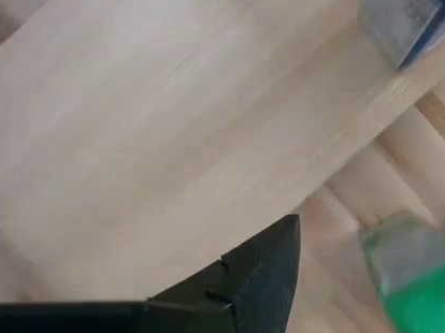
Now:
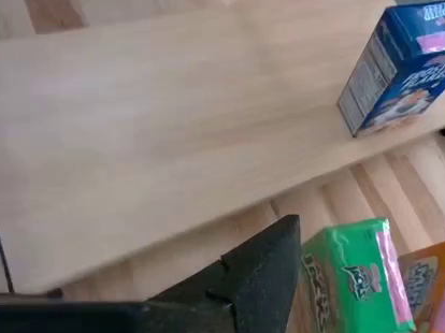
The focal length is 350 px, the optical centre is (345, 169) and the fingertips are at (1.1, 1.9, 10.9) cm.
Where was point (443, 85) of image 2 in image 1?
out of view
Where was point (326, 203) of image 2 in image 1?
[389, 157]
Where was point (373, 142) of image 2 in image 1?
[430, 68]
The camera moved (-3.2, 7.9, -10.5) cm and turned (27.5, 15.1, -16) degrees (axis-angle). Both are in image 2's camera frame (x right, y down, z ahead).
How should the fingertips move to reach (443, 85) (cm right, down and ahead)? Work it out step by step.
In image 1: out of view, so can't triangulate
Depth by eye ≈ 28.9 cm
Right of the camera = (x - centre x) · depth / focal length = (443 - 345) · 28.9 / 350 = 8.1 cm
Down from the camera = (y - centre y) · depth / focal length = (85 - 169) · 28.9 / 350 = -6.9 cm
From the fingertips = (right, down, depth) - fingertips = (8.1, -6.9, 28.9) - (1.1, 1.9, 10.9) = (7.0, -8.8, 18.0) cm
Is that point where the fingertips would close? no
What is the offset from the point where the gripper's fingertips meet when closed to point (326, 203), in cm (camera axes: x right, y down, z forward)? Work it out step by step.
In image 1: (389, 157)
Lens distortion: small
Without the rotation = (389, 157) rotated by (-27.5, -15.1, 16) degrees = (271, 336)
Shift in y = 336 - 203 = 133 px
Pixels from centre = 336 - 169 = 167 px
Depth = (focal length · move down - pixels from centre · move ahead) / shift = (350 · 7.9 - 167 · (-10.5)) / 133 = (2765 - (-1753.5)) / 133 = 4518.5 / 133 = 34.0 cm
Right of the camera = (x - centre x) · depth / focal length = (326 - 345) · 34.0 / 350 = -1.8 cm
Down from the camera = (y - centre y) · depth / focal length = (203 - 169) · 34.0 / 350 = 3.3 cm
From the fingertips = (right, down, depth) - fingertips = (-1.8, 3.3, 34.0) - (1.1, 1.9, 10.9) = (-2.9, 1.4, 23.1) cm
Is that point where the fingertips would close? no
